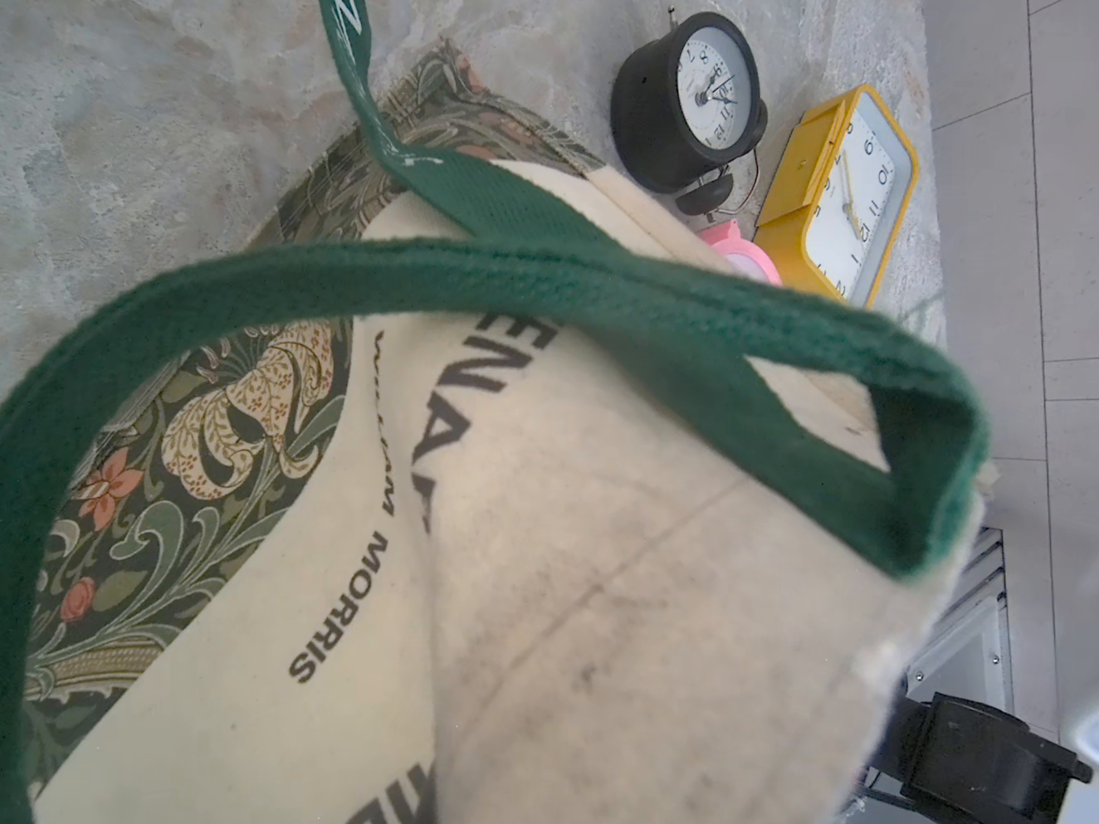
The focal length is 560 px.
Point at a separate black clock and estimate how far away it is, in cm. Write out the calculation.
Position in the image: (685, 95)
Opposite edges: (621, 68), (755, 143)
Size in the image = sqrt((755 - 621)^2 + (143 - 68)^2) = 154 px
Real size ≈ 10.0 cm
Distance from the camera = focal length * real size / size in the image = 560 * 10.0 / 154 = 36.4 cm
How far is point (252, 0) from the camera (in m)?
0.27
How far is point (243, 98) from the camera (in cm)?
27.2
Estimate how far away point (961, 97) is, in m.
0.58
